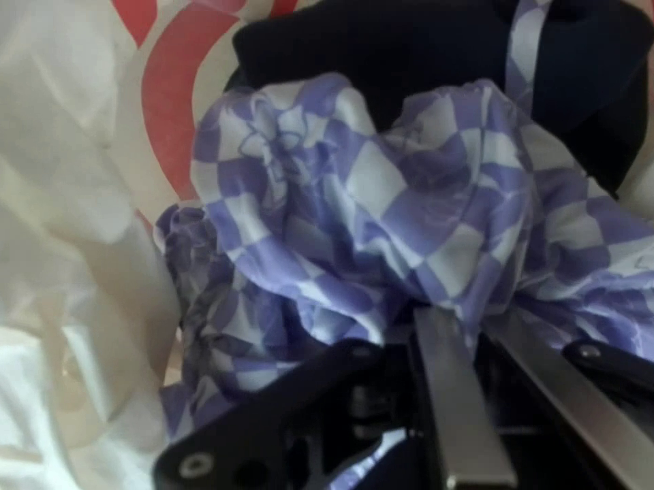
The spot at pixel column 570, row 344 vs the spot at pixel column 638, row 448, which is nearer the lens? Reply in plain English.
The spot at pixel column 638, row 448, I think.
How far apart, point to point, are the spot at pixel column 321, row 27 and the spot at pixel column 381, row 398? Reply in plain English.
roughly 6.3 inches
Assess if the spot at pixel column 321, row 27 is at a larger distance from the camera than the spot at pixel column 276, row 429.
yep
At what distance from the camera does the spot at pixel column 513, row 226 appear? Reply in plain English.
Its depth is about 5.1 inches.
